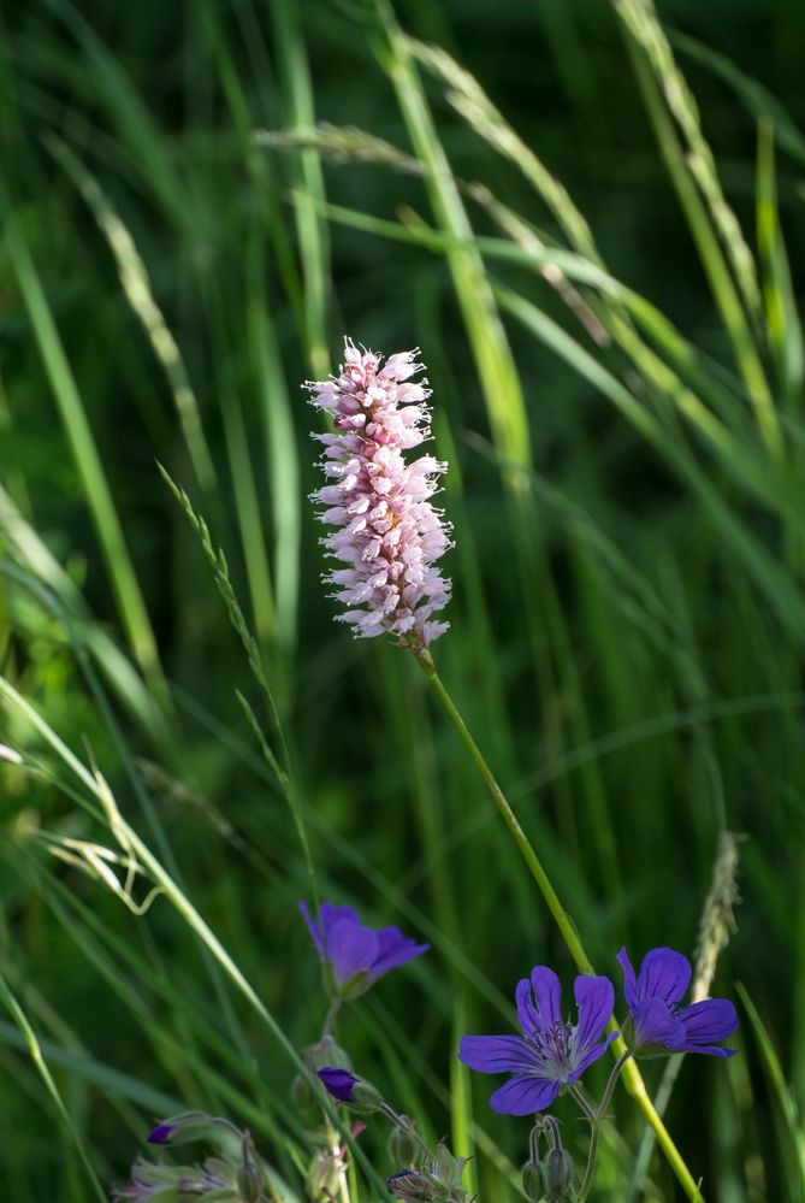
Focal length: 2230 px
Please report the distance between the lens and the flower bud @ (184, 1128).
From the viewpoint of this photo, the flower bud @ (184, 1128) is 46.3 centimeters away.

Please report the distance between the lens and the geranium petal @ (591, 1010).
From the viewpoint of this photo, the geranium petal @ (591, 1010) is 43.1 centimeters away.

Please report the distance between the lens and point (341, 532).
From the viewpoint of this photo, point (341, 532) is 42.7 centimeters away.

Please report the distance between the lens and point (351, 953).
From the viewpoint of this photo, point (351, 953) is 49.9 centimeters away.

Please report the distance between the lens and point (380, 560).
From the viewpoint of this photo, point (380, 560) is 42.4 centimeters away.

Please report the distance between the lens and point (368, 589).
From the viewpoint of this photo, point (368, 589) is 42.0 centimeters away.

